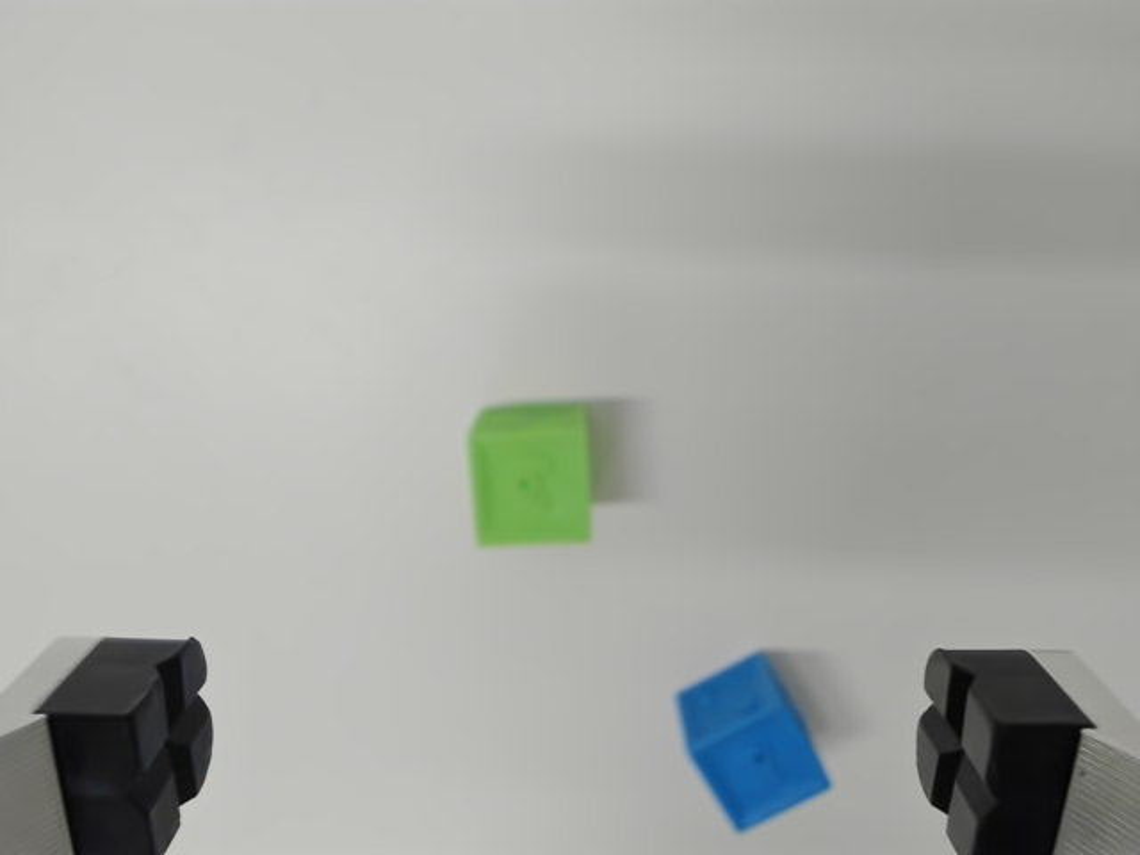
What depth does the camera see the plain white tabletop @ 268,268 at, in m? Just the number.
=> 0.439
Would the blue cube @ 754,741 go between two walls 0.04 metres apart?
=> No.
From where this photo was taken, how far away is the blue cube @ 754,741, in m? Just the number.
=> 0.441
